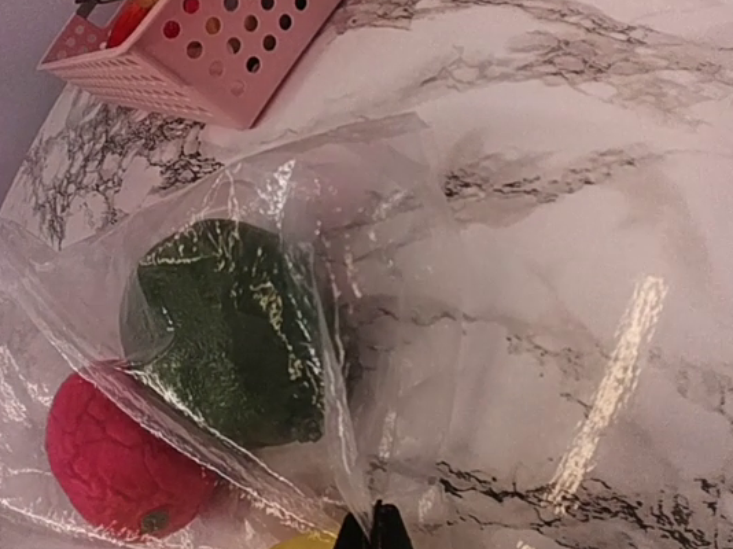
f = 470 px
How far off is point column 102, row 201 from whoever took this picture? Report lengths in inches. approx. 12 in
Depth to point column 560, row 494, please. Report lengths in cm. approx. 11 cm
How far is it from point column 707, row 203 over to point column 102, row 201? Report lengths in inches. approx. 14 in
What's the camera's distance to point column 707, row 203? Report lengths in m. approx. 0.11 m
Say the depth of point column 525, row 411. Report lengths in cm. approx. 12 cm
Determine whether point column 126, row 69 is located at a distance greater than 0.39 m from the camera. no
